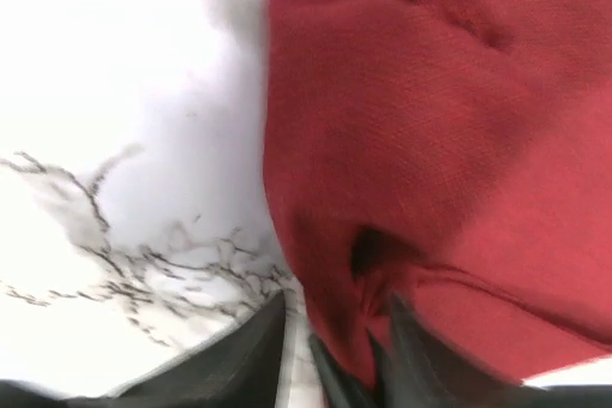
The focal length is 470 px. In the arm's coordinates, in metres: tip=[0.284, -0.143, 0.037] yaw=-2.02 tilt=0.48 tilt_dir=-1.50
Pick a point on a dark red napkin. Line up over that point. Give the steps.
Dark red napkin: at (502, 127)
Going straight down, the gripper lands at: (332, 295)
Error right in the image ≈ 0.065 m
Error up in the image ≈ 0.042 m
Image right, in the arm's axes = (cos(yaw), sin(yaw)) = (cos(-2.02), sin(-2.02)) = (-0.434, -0.901)
Image up, in the arm's axes = (-sin(yaw), cos(yaw)) = (0.901, -0.434)
Move = error right * image right + error up * image up = 0.065 * (-0.434, -0.901) + 0.042 * (0.901, -0.434) = (0.010, -0.077) m
Target = tip + move = (0.284, -0.143) + (0.010, -0.077) = (0.294, -0.220) m
Length of the move = sqrt(0.010^2 + (-0.077)^2) = 0.078 m
Lined up before the move (within 0.02 m)? 0.078 >= 0.02, so no
